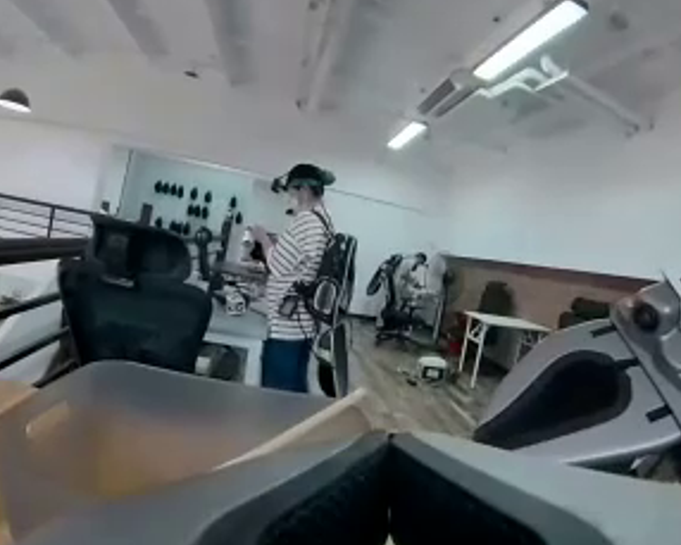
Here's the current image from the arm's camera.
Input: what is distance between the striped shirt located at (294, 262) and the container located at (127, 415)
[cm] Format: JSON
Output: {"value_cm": 122}
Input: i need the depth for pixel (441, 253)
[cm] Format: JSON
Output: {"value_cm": 564}
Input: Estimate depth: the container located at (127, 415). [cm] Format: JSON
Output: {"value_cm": 44}
